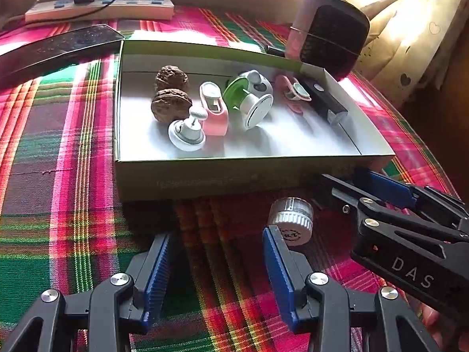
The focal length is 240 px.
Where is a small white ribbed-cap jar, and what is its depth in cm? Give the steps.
Location: (291, 221)
Opposite edges: (267, 221), (313, 223)
Span in the image = √((313 - 267)² + (223 - 221)²) = 46 px
Physical span ≈ 2.6 cm
Depth = focal length × physical span / span in the image = 240 × 2.6 / 46 = 13.6 cm
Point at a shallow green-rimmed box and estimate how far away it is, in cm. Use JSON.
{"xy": [242, 178], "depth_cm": 14.1}
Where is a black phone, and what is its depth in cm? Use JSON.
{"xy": [55, 49], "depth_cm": 19.9}
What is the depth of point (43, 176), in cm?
12.6
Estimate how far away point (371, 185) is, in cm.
16.7
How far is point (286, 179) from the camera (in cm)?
15.7
